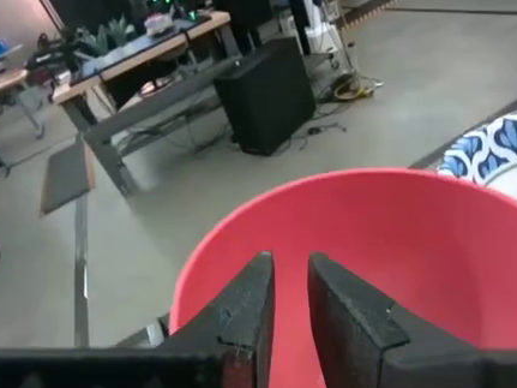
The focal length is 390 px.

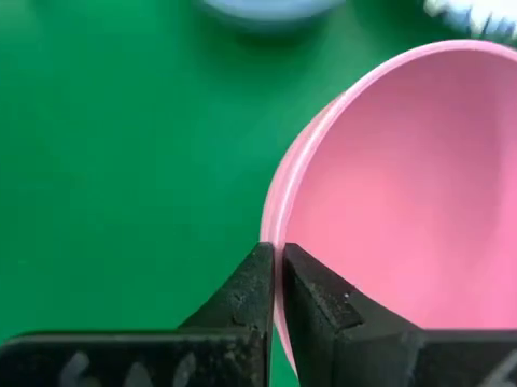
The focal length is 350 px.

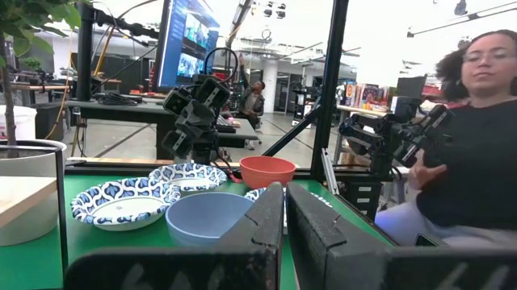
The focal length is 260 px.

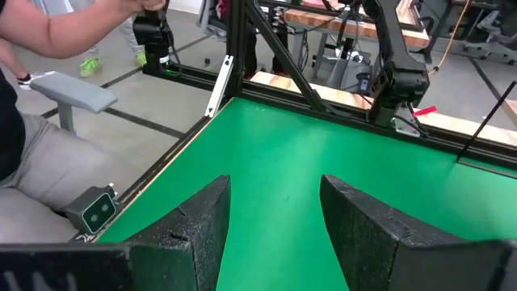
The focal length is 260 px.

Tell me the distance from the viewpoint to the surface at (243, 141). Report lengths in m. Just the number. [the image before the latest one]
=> 1.22
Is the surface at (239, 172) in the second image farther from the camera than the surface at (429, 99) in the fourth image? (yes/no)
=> No
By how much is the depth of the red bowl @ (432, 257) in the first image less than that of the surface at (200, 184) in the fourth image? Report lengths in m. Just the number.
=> 0.24
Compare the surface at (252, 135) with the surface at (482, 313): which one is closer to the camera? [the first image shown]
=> surface at (482, 313)
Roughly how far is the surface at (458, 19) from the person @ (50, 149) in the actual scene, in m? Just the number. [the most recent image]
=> 4.55
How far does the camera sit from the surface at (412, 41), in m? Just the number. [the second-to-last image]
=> 4.33
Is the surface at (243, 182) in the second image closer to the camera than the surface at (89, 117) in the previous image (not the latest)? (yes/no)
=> Yes
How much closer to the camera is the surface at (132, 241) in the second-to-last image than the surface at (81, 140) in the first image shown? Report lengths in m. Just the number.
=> 3.51
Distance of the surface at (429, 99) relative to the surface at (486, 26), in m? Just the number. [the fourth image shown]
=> 2.12
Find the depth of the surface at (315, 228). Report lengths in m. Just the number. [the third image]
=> 0.07
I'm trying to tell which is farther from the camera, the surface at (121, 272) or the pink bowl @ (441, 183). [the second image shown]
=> surface at (121, 272)
